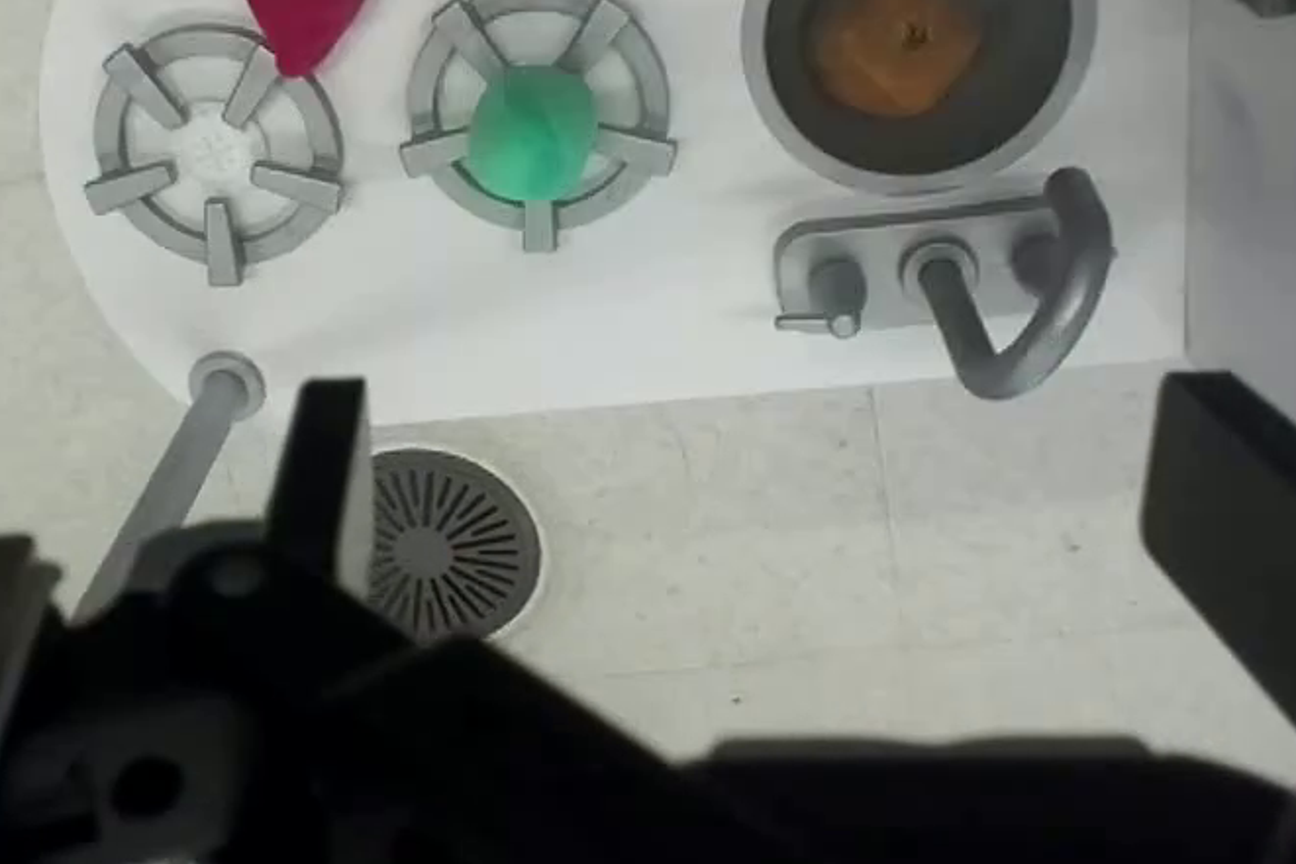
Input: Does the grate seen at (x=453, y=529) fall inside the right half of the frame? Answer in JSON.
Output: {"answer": "no"}
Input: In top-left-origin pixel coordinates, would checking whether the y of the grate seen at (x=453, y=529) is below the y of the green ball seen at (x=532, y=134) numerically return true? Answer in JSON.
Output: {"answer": "no"}
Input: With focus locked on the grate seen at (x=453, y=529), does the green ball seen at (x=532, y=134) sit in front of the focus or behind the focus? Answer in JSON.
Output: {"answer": "in front of the focus"}
